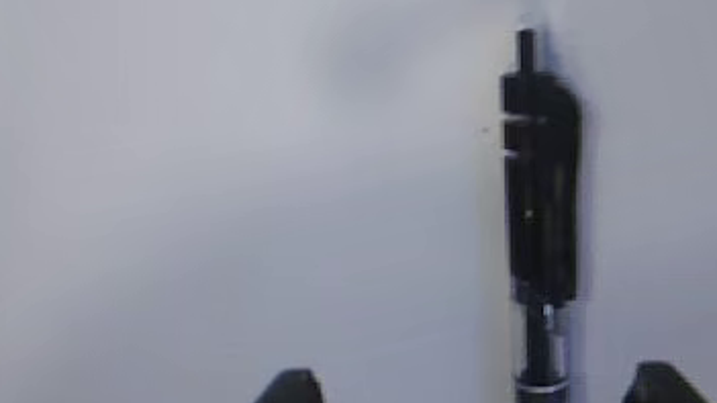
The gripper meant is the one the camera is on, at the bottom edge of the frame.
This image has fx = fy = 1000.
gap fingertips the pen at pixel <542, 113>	9.0 centimetres
